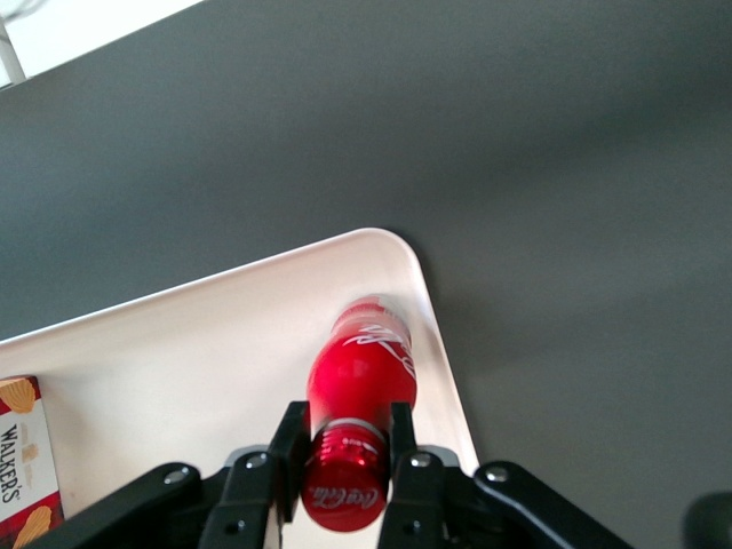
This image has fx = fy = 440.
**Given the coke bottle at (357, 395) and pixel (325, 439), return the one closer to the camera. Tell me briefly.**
pixel (325, 439)

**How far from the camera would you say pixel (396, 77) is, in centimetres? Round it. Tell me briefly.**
That's 30 centimeters.

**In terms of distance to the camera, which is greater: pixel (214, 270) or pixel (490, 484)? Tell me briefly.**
Pixel (214, 270) is further.

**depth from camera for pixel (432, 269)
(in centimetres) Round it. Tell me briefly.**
Somewhere near 31 centimeters.

